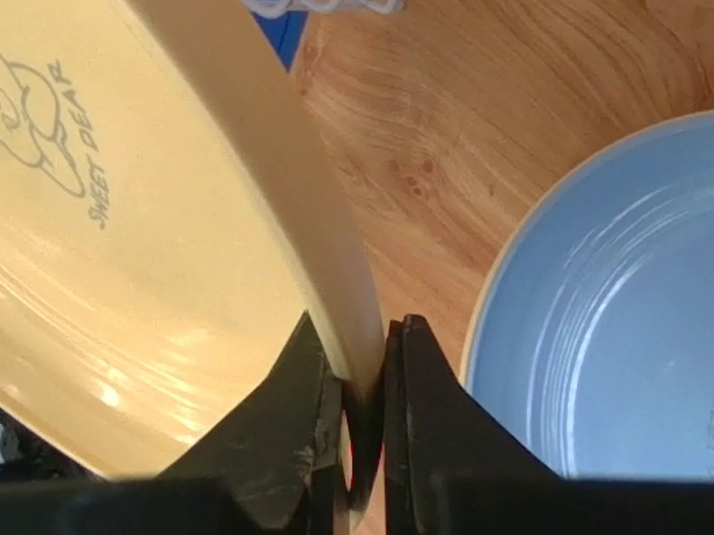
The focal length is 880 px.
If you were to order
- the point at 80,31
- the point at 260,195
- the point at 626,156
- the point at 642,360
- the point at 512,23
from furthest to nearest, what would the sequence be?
the point at 512,23 > the point at 642,360 > the point at 626,156 > the point at 80,31 > the point at 260,195

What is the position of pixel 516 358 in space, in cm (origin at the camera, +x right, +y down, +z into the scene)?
(5.4, 3.0, 29.4)

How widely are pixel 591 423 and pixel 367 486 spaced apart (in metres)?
0.19

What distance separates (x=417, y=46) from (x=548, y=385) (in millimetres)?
147

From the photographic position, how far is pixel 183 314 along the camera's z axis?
178 mm

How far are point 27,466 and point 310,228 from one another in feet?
1.98

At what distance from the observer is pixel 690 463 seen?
0.26m

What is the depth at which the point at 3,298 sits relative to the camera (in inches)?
8.64

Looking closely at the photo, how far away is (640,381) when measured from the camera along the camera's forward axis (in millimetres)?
274

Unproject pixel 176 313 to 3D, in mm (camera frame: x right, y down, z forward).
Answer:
(-36, 9, 179)

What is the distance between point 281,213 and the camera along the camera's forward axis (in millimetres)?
97

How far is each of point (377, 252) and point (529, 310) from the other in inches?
4.05

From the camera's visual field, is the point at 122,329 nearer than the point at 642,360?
Yes

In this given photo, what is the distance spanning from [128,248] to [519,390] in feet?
0.54

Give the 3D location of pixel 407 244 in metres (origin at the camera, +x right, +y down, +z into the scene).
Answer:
(0.021, -0.010, 0.362)

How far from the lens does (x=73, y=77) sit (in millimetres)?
139

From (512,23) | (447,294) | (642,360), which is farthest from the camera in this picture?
(447,294)

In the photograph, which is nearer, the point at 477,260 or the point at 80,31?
the point at 80,31

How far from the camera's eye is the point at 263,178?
0.10 meters

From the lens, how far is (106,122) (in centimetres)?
14.3

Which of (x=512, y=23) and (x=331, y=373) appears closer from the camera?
(x=331, y=373)

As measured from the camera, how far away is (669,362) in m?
0.27

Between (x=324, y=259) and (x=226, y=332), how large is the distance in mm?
71
